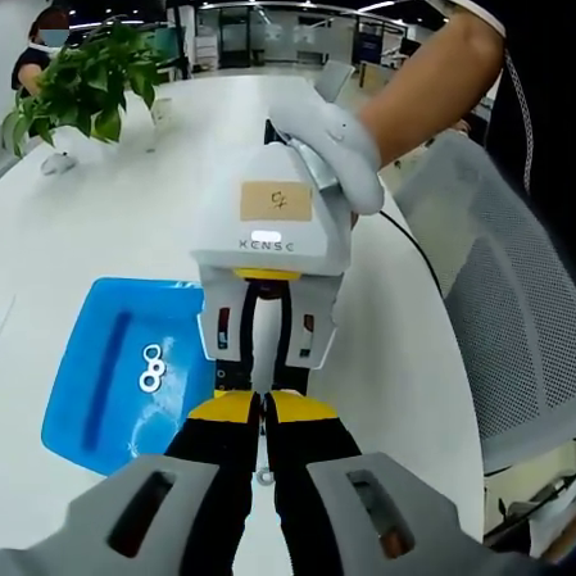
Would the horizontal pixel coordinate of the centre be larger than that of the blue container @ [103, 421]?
Yes
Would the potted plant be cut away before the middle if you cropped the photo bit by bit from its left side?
Yes
